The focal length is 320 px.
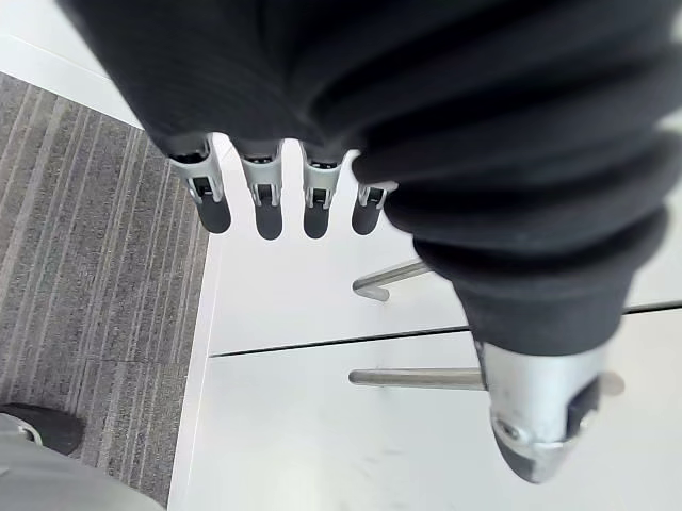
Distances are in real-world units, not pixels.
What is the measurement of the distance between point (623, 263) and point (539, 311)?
0.017 meters

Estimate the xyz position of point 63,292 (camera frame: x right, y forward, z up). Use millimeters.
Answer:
(-446, 506, -47)

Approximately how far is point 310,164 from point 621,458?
169mm

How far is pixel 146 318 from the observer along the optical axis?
575mm

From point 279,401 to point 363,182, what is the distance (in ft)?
1.118

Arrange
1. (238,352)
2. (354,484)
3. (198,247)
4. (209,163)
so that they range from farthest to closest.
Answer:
(198,247) → (238,352) → (354,484) → (209,163)

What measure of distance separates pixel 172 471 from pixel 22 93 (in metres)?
0.668

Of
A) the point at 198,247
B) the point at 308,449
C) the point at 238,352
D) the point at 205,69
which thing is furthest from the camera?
the point at 198,247

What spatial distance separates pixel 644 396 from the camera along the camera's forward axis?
0.120 metres

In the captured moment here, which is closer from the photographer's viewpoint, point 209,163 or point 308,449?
point 209,163

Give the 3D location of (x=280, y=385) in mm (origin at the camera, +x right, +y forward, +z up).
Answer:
(-75, 359, -137)

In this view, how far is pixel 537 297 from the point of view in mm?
63

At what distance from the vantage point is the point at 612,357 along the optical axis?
129 millimetres

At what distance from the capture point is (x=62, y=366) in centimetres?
48.9

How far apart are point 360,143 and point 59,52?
645mm

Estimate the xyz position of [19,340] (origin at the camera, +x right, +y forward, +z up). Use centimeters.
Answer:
(-47.4, 46.2, -11.3)

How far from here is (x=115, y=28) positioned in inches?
2.11

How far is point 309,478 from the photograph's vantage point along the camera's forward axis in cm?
28.5

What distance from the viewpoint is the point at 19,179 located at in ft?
1.615

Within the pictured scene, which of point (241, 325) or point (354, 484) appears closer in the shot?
point (354, 484)

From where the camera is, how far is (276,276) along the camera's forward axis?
1.409 ft

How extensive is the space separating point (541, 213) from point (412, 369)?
0.493 ft

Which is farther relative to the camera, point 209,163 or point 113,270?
point 113,270
